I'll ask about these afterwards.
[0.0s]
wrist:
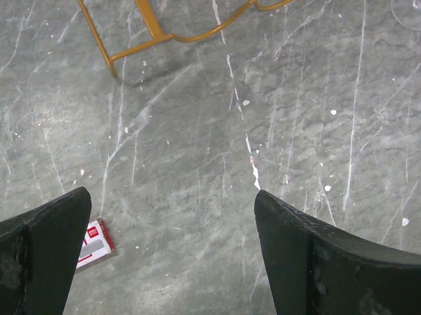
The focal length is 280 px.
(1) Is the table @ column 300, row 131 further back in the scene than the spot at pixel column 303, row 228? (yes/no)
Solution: Yes
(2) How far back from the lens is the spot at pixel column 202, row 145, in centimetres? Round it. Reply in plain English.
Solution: 33 centimetres from the camera.
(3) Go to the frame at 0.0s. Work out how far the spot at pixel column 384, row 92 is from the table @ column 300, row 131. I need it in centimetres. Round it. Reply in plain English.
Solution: My estimate is 13 centimetres.
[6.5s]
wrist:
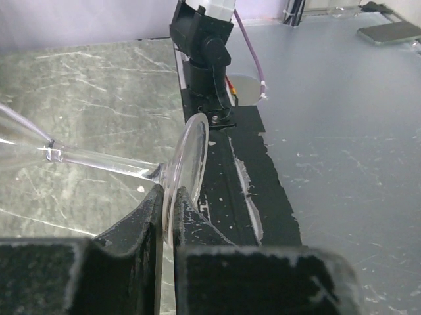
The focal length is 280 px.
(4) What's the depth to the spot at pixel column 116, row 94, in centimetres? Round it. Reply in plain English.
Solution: Somewhere near 51 centimetres.
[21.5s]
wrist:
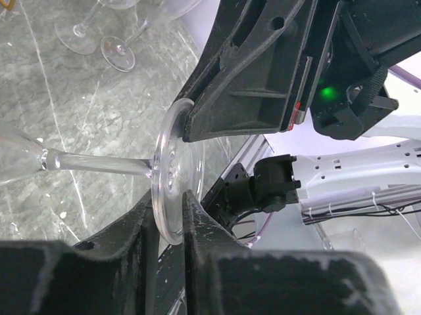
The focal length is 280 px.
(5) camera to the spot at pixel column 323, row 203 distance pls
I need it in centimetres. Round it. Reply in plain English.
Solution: It's 80 centimetres away.
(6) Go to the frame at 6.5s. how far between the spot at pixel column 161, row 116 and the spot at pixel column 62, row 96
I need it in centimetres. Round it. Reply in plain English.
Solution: The distance is about 20 centimetres.
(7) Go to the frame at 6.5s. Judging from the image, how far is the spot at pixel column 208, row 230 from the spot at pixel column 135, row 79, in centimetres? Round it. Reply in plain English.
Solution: About 51 centimetres.
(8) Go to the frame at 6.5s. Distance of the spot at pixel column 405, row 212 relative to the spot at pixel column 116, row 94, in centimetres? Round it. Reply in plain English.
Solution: The distance is about 47 centimetres.
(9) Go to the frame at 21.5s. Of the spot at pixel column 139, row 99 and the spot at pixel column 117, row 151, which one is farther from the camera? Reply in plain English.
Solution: The spot at pixel column 139, row 99 sits farther back.
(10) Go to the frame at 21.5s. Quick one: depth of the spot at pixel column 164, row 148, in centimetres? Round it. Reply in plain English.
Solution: Approximately 13 centimetres.
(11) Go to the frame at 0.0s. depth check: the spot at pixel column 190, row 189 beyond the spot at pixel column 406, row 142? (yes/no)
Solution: No
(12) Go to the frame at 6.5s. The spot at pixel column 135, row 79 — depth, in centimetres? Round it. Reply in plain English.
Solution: Estimated at 54 centimetres.
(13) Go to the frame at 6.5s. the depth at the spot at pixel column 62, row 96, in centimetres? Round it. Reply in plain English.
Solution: The camera is 50 centimetres from the spot at pixel column 62, row 96.
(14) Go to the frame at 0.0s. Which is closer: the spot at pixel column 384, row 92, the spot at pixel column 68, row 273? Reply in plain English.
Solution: Should be the spot at pixel column 68, row 273.
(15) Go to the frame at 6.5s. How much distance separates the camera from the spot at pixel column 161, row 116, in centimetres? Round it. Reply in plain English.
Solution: 47 centimetres.
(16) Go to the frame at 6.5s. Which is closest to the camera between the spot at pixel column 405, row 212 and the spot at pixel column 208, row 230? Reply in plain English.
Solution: The spot at pixel column 208, row 230 is nearer the lens.
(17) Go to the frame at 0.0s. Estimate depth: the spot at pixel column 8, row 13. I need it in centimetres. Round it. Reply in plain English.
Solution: Estimated at 30 centimetres.
